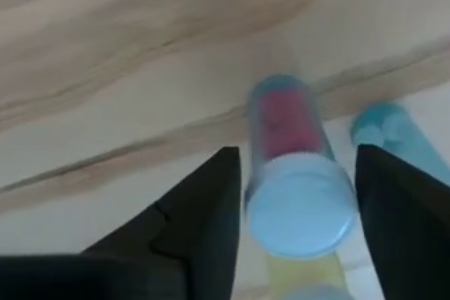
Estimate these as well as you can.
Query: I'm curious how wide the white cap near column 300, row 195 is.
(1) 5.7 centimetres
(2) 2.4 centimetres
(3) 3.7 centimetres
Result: (2) 2.4 centimetres
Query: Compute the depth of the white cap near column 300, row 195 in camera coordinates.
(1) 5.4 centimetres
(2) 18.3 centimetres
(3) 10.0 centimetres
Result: (3) 10.0 centimetres
